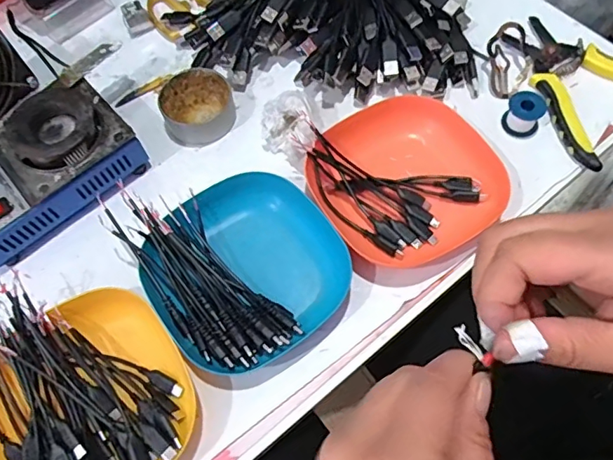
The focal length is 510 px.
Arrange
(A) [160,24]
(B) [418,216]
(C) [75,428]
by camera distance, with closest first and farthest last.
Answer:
1. (C) [75,428]
2. (B) [418,216]
3. (A) [160,24]

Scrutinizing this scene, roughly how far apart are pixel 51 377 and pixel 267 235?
7.15 inches

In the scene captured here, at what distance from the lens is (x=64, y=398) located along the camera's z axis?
1.130ft

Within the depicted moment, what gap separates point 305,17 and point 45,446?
39.4 cm

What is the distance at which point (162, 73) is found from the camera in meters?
0.495

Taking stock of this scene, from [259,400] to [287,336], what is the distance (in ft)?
0.162

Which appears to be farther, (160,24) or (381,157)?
(160,24)

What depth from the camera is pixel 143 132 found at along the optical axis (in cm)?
46.2

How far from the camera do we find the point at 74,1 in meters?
0.523

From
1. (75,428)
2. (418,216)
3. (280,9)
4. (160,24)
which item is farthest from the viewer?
(160,24)

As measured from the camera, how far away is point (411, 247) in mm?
393

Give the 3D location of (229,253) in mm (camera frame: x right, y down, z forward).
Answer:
(-61, 19, 406)

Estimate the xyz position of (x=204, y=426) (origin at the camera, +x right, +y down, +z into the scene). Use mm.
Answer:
(-70, 134, 348)

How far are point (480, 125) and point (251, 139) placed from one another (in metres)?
0.200

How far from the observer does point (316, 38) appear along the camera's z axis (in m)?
0.463

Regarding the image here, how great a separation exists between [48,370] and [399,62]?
1.203ft

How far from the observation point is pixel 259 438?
0.350 meters

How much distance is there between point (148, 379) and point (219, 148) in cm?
20.3

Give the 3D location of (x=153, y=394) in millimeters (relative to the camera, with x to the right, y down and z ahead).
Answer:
(-106, 114, 354)

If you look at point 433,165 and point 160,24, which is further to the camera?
point 160,24

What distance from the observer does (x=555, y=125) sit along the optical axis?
1.428 feet

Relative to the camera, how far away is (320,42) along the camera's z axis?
18.22 inches

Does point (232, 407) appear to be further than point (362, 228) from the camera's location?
No
